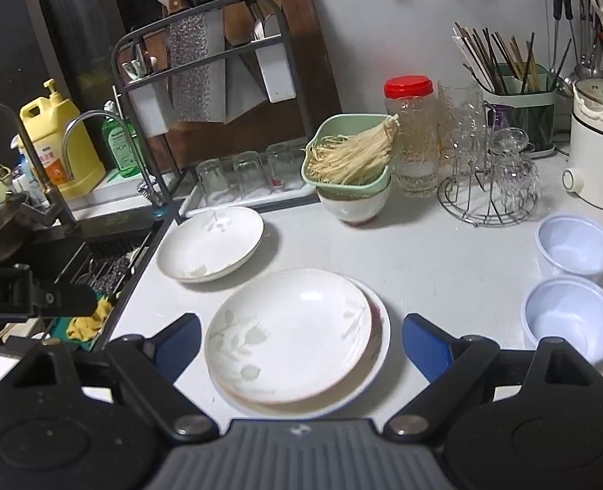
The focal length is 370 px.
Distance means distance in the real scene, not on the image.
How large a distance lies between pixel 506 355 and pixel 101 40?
1.029 metres

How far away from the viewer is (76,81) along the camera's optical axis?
0.811 metres

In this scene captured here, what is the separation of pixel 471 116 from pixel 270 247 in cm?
38.0

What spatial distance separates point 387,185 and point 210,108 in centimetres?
30.6

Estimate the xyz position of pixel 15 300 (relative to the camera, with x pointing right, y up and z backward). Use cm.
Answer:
(-14.0, -2.9, -13.9)

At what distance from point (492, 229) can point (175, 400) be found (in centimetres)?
52.5

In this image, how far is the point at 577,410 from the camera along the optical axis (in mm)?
50

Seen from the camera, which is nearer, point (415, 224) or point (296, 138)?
point (415, 224)

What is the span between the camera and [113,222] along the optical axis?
31.18 inches

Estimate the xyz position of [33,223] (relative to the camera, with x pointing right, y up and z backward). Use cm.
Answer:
(-77.8, 5.2, -86.2)

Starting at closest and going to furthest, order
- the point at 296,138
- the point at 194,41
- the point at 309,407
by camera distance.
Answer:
1. the point at 309,407
2. the point at 194,41
3. the point at 296,138

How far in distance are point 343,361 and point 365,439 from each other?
12.71 inches

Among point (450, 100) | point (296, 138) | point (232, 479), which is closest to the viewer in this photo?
point (232, 479)

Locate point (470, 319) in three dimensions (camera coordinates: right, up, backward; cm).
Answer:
(19.2, -8.7, -38.2)

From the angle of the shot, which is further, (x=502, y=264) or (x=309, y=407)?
(x=502, y=264)

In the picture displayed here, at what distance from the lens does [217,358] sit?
38.7 cm

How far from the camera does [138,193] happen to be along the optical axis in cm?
86.2

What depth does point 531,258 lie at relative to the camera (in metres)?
0.425

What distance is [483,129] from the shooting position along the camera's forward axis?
0.498 meters

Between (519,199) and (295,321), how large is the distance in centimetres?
38.9

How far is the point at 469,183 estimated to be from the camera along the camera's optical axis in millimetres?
581

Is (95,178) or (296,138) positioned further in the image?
(95,178)

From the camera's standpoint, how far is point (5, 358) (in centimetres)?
47.5
